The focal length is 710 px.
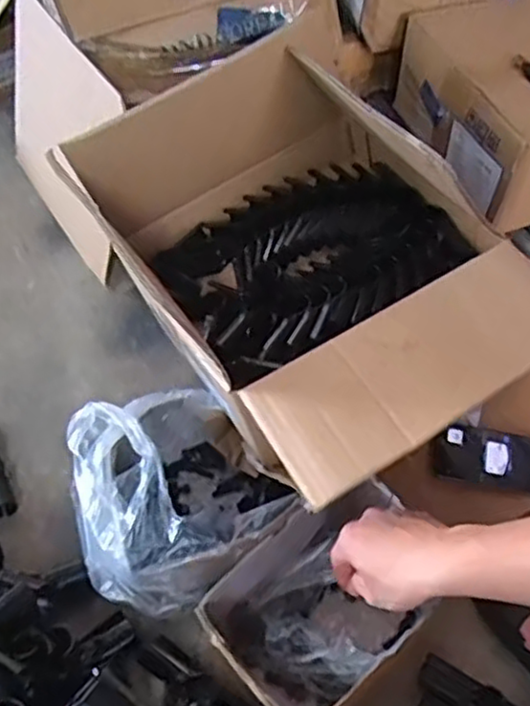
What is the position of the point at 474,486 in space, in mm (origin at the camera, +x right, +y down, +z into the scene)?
(234, 149, 766)

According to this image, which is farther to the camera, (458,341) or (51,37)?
(51,37)

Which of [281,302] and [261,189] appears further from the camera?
[261,189]

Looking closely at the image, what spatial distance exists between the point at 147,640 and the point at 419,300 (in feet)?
1.358

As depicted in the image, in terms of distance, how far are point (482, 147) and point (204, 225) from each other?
35.0cm

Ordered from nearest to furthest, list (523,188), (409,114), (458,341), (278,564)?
(458,341), (278,564), (523,188), (409,114)

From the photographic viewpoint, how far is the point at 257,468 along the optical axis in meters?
0.748

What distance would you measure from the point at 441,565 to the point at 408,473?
27.2 centimetres

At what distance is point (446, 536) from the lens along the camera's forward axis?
53.9cm

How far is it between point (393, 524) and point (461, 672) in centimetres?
19.0

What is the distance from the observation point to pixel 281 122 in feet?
2.732

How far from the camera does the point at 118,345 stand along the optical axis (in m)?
0.923

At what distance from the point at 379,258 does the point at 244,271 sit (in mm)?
148

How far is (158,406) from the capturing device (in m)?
0.759

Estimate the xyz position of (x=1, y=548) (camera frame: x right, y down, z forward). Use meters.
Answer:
(-0.266, 0.201, 0.755)

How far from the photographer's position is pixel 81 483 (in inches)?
26.93

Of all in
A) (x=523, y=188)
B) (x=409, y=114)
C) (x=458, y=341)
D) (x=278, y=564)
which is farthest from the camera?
(x=409, y=114)

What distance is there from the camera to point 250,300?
761 millimetres

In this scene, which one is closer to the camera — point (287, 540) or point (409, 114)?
point (287, 540)

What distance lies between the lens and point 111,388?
2.923 ft

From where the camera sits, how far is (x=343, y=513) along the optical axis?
71.8 cm

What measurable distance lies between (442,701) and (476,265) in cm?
40.0

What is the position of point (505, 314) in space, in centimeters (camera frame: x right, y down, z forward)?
(22.0, -3.5, 62.7)
